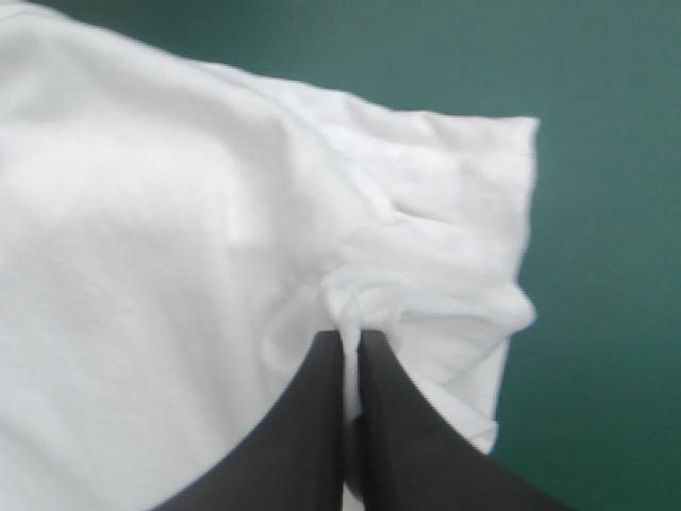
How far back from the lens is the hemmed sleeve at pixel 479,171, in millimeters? Around 172 mm.
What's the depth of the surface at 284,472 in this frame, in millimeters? Around 67 mm.
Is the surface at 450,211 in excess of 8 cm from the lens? Yes.
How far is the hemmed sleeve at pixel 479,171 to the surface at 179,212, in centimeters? Around 10.0 cm.
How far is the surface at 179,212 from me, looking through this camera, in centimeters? Around 17.7 cm.
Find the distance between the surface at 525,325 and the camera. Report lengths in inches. Around 7.0 in.
